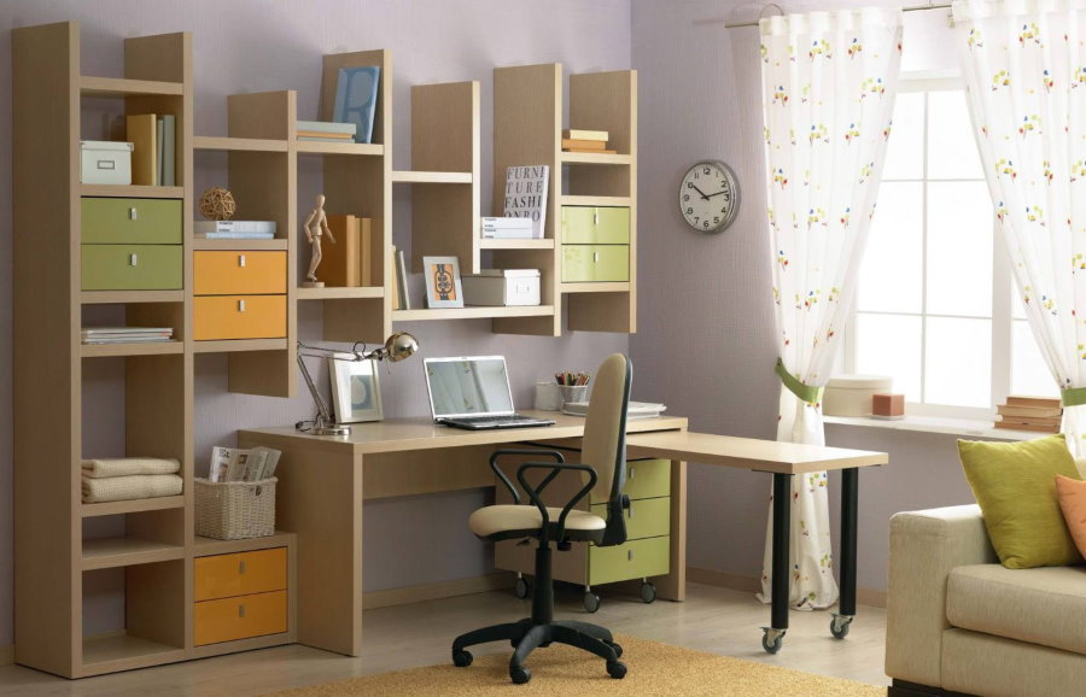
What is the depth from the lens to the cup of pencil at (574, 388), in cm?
586.3
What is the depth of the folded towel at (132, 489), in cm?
456.6
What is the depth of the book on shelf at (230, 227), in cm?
471.9
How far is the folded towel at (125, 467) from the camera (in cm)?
457.0
